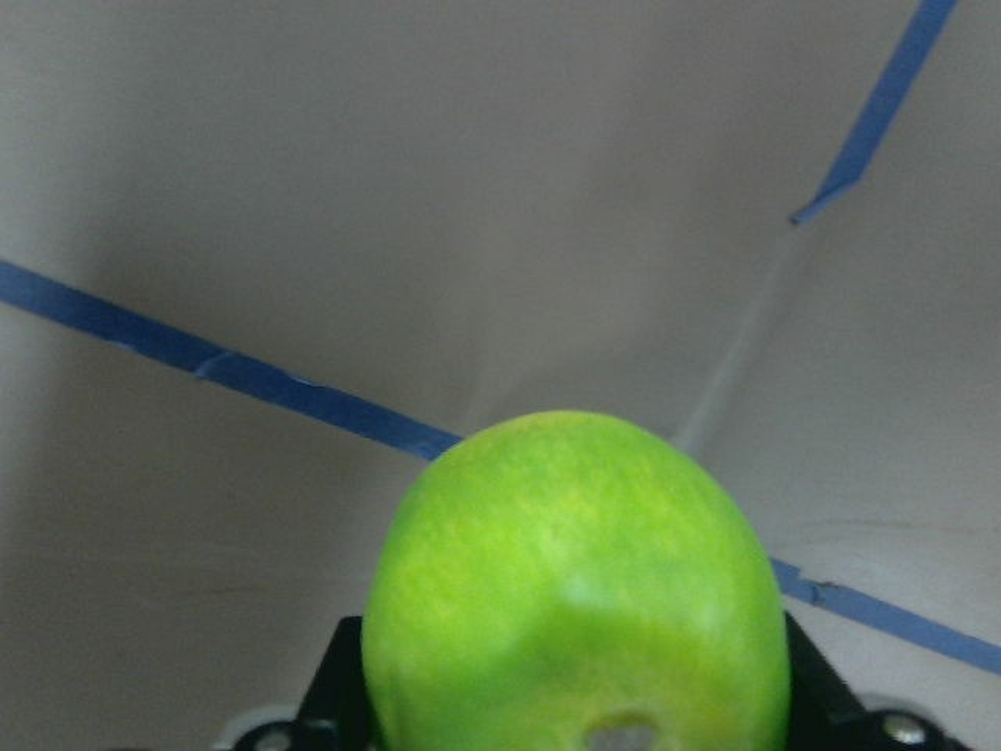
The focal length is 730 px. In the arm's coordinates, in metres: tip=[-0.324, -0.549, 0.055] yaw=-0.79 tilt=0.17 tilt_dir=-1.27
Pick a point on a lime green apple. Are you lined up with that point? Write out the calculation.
Lime green apple: at (574, 587)
Where the gripper would land: (560, 638)
Offset right in the image ≈ -0.004 m
Offset up in the image ≈ 0.027 m
Image right, in the arm's axes = (cos(yaw), sin(yaw)) = (cos(-0.79), sin(-0.79)) = (0.704, -0.710)
Image up, in the arm's axes = (-sin(yaw), cos(yaw)) = (0.710, 0.704)
Move = offset right × image right + offset up × image up = -0.004 × (0.704, -0.710) + 0.027 × (0.710, 0.704) = (0.016, 0.022) m
Target = tip + move = (-0.324, -0.549) + (0.016, 0.022) = (-0.308, -0.527) m
Length of the move = √(0.016² + 0.022²) = 0.027 m
Lined up (within 0.02 m)? 0.027 ≥ 0.02, so no
